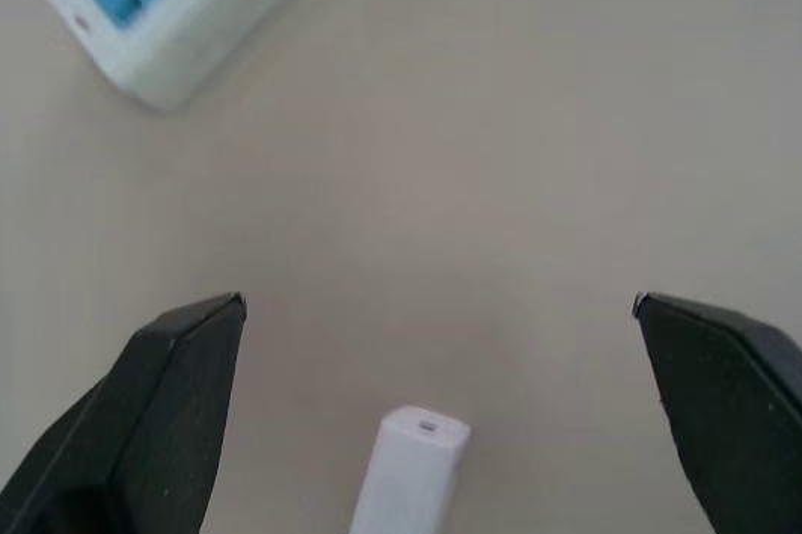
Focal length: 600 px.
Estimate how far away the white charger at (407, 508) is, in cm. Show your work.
True span: about 2.3 cm
Edges: (359, 494), (442, 519)
Apparent span = sqrt((442 - 359)^2 + (519 - 494)^2) = 87 px
Distance from the camera = focal length * true span / apparent span = 600 * 2.3 / 87 = 15.9 cm
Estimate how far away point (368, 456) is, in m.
0.17
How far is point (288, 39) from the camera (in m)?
0.22
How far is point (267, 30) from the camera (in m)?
0.22
